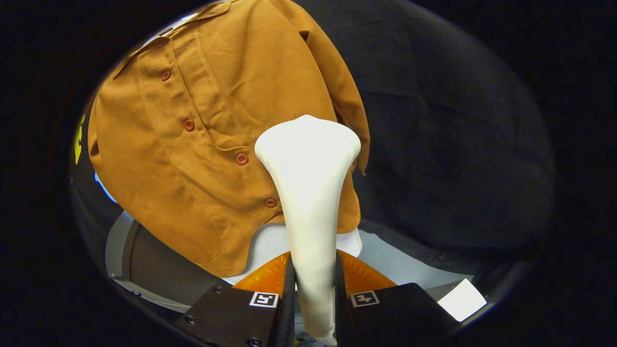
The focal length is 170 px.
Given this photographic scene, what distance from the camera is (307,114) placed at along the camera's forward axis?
178 mm

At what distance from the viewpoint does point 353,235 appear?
290 millimetres

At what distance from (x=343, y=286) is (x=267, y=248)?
181 millimetres

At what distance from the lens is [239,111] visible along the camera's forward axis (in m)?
0.160

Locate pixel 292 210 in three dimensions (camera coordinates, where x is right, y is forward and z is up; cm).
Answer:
(-1.2, 11.7, -3.0)

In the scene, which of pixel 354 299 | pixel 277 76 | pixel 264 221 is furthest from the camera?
pixel 264 221

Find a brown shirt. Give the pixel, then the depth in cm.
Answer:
(210,125), 15.4 cm

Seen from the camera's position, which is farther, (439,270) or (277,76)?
(439,270)

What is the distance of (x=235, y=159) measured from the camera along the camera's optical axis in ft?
0.582

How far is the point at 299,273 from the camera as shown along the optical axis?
0.101 metres

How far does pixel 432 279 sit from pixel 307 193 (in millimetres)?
1380

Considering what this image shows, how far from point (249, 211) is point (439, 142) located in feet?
1.912

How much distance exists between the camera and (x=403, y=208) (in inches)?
30.28

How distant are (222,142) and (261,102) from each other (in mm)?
67

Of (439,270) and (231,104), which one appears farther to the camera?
(439,270)

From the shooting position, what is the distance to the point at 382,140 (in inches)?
24.77

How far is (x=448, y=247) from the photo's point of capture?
1.968ft

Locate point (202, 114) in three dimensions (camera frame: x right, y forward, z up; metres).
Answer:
(-0.117, 0.145, 0.076)
